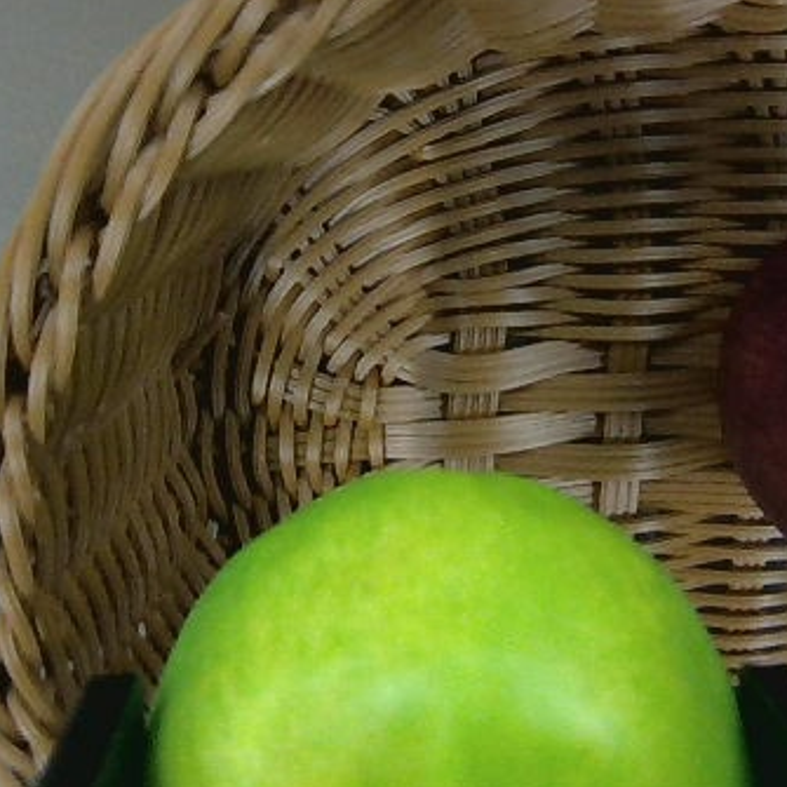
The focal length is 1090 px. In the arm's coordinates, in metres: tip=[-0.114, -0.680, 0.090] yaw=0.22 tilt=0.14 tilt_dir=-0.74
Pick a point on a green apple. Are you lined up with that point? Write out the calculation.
Green apple: at (419, 619)
Where the gripper would land: (378, 487)
Offset right in the image ≈ -0.005 m (measured in the arm's xy plane; from this camera angle, the point appears right of the landing spot)
Offset up in the image ≈ 0.027 m (measured in the arm's xy plane; from this camera angle, the point appears below the landing spot)
Image right, in the arm's axes = (cos(yaw), sin(yaw)) = (cos(0.22), sin(0.22)) = (0.976, 0.218)
Image up, in the arm's axes = (-sin(yaw), cos(yaw)) = (-0.218, 0.976)
Move = offset right × image right + offset up × image up = -0.005 × (0.976, 0.218) + 0.027 × (-0.218, 0.976) = (-0.011, 0.025) m
New position = tip + move = (-0.114, -0.680) + (-0.011, 0.025) = (-0.125, -0.655) m
Distance to move = √((-0.011)² + 0.025²) = 0.027 m
Lined up (within 0.02 m)? 0.027 ≥ 0.02, so no
